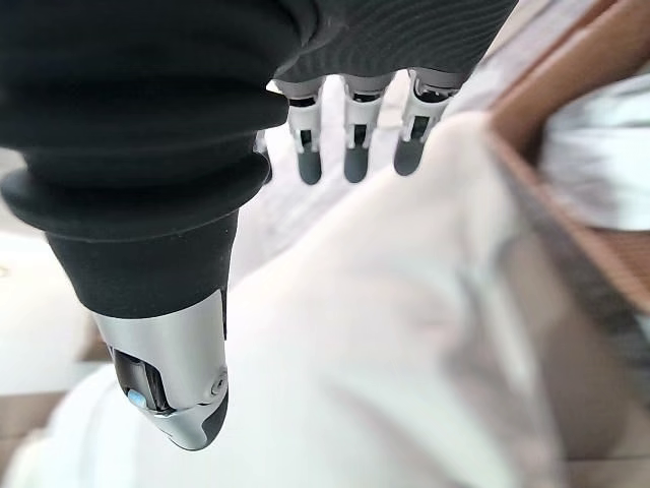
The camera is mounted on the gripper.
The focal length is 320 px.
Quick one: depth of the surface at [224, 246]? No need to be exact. Its depth is about 8 cm.
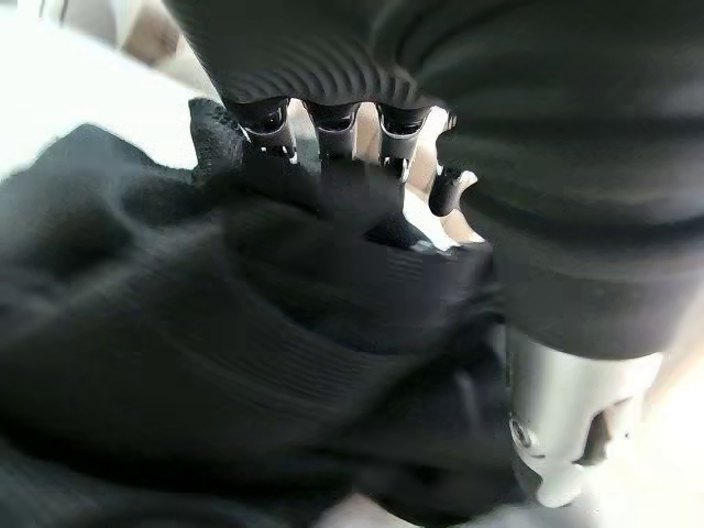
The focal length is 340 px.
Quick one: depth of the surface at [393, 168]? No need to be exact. Its depth is about 16 cm.
